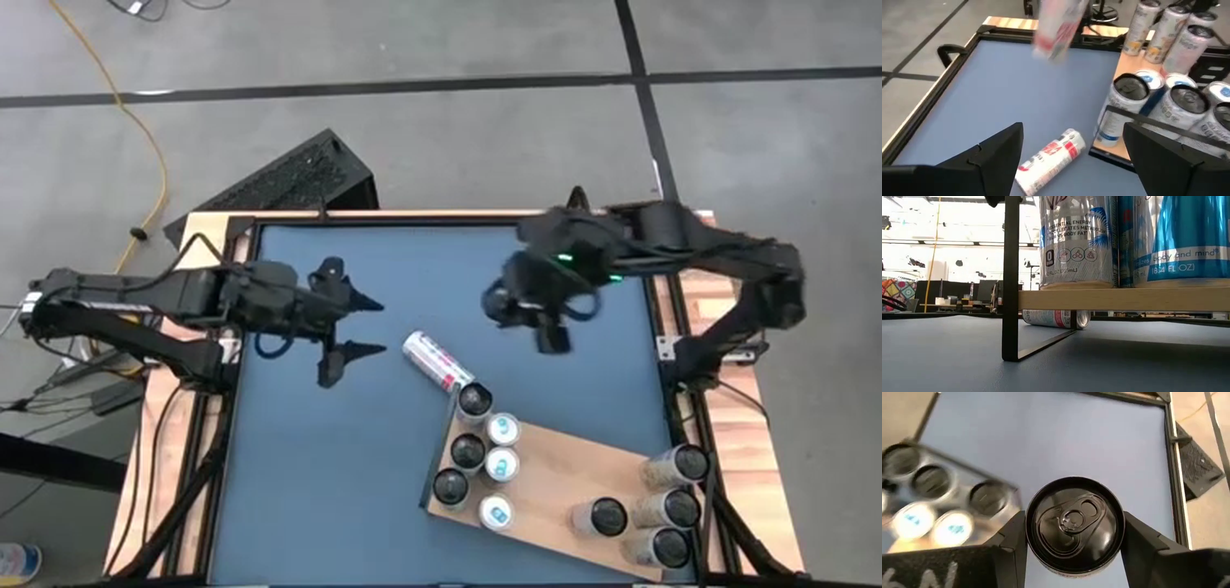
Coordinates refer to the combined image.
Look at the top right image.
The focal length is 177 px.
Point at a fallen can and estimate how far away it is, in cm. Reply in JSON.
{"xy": [1051, 159], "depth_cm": 33.8}
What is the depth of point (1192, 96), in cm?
25.2
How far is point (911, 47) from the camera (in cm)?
191.1
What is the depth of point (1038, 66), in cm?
60.5
